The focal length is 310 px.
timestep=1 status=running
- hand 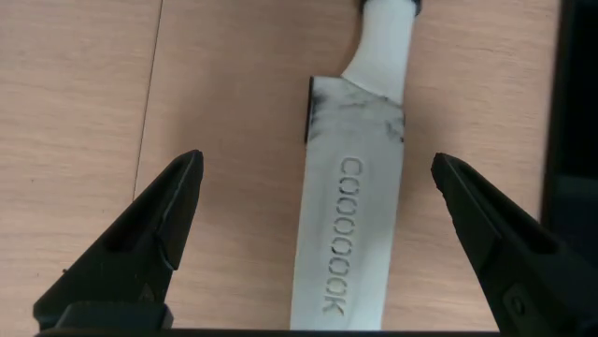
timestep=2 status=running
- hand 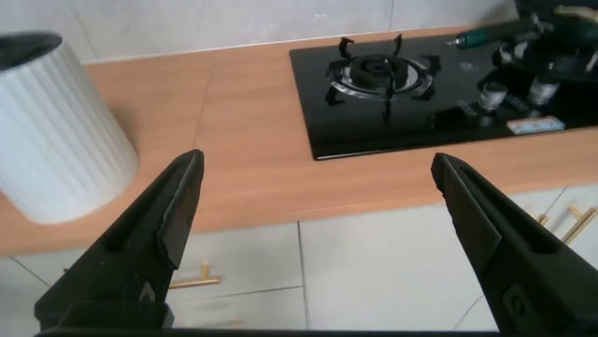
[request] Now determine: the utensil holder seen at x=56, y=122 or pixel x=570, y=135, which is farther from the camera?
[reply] pixel x=570, y=135
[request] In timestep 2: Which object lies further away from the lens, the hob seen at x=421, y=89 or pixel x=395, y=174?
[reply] the hob seen at x=421, y=89
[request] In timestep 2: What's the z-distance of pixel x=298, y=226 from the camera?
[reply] 0.468 m
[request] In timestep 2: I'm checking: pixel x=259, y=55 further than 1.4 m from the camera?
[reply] no
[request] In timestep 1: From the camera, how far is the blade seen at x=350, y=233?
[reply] 0.148 m
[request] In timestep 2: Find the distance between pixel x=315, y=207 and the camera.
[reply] 0.410 m
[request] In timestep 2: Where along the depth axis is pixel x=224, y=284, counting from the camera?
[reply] 0.572 m
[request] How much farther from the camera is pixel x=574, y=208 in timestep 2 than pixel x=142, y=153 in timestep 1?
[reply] 0.316 m
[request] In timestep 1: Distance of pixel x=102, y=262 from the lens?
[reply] 0.071 m
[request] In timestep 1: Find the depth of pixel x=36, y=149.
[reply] 0.161 m
